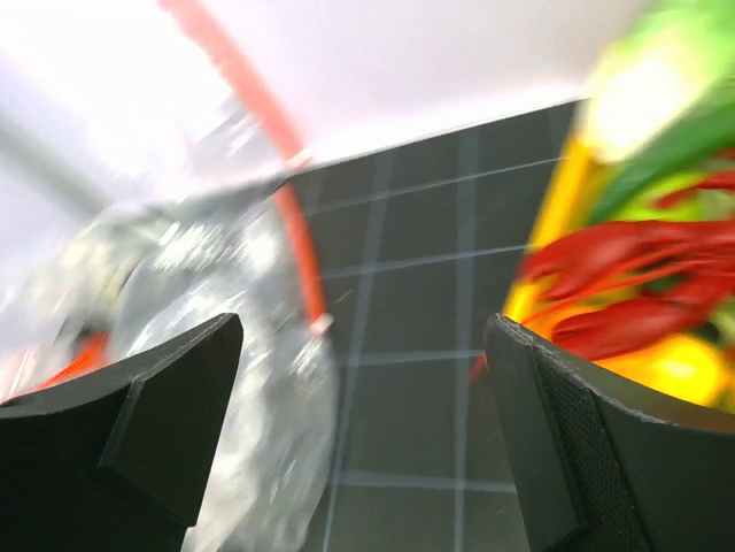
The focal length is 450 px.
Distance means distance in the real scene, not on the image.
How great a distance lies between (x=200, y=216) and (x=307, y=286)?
0.241 m

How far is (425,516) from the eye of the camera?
340 mm

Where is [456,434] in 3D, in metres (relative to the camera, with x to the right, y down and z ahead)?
(0.071, 0.128, 0.364)

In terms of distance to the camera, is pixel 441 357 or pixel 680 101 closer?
pixel 680 101

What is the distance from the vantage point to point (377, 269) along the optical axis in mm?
494

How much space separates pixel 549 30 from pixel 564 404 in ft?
1.618

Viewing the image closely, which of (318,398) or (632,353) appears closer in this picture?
(632,353)

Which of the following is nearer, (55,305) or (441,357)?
(441,357)

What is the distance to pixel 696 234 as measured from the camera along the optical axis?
271mm

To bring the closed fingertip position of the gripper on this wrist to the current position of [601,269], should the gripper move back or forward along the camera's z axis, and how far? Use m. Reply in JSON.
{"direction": "forward", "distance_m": 0.147}

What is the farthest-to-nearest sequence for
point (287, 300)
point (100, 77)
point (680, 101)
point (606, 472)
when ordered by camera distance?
point (100, 77), point (287, 300), point (680, 101), point (606, 472)

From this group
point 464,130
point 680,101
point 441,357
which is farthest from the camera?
point 464,130

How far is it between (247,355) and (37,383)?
0.261 meters

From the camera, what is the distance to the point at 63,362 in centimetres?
52.8

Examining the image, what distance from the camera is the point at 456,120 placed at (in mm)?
563

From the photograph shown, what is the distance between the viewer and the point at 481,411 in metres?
0.365

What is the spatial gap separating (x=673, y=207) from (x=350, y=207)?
351 mm

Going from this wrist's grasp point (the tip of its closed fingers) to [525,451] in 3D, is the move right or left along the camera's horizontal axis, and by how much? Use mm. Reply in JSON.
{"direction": "right", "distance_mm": 43}

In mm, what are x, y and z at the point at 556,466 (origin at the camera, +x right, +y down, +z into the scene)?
(41, 42, 97)

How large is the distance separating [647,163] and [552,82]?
25.6cm

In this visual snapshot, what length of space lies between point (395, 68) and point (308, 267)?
0.256 m

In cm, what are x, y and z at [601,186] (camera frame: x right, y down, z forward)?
(17.0, -6.5, 32.7)

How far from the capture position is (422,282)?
1.504 ft

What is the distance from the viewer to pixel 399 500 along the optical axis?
0.355m

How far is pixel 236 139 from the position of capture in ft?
2.027

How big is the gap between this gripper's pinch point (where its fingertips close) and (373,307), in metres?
0.318

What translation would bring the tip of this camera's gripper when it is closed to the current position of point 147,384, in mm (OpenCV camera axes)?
(-42, 4, -60)
